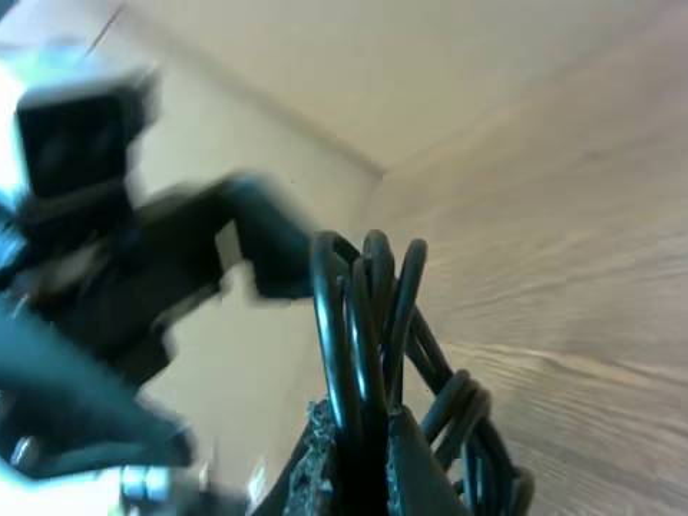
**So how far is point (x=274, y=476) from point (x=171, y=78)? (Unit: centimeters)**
85 cm

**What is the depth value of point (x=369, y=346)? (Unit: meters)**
0.09 m

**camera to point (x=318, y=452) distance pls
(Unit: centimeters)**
7 cm

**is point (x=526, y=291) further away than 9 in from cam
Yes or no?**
Yes

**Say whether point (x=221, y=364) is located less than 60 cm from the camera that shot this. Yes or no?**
No

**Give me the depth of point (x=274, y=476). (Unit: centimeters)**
89 cm

